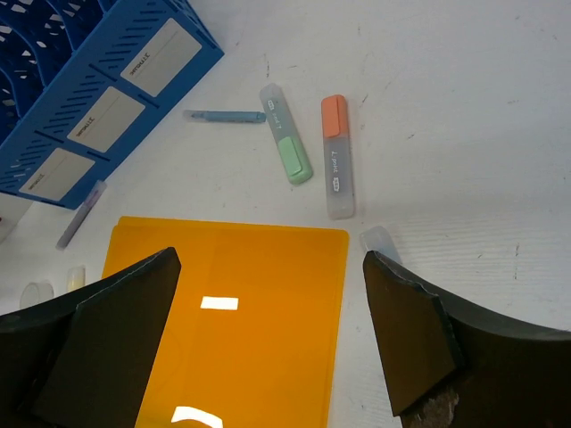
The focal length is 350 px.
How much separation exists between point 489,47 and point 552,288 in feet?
0.633

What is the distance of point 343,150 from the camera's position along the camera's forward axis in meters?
0.315

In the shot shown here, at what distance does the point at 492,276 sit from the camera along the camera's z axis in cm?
24.5

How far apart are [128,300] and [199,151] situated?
1.094ft

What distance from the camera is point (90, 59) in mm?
360

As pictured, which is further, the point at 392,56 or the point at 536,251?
the point at 392,56

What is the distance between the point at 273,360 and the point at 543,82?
308 millimetres

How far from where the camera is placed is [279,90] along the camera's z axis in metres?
0.370

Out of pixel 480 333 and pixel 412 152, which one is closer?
pixel 480 333

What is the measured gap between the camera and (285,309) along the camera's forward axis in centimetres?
31.3

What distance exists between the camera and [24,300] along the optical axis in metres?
0.498

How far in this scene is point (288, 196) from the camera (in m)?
0.341

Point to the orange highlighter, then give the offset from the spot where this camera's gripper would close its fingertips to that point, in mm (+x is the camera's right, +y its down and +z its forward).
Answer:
(336, 156), offset (52, -73, 166)

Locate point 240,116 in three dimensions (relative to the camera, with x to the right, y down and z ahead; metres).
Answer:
(-0.050, -0.114, 0.386)

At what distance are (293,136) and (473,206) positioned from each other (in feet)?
0.561

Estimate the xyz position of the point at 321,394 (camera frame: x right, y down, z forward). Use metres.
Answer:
(0.029, 0.142, 0.281)

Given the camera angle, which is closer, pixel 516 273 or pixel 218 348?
pixel 516 273

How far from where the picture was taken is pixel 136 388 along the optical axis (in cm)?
10.9
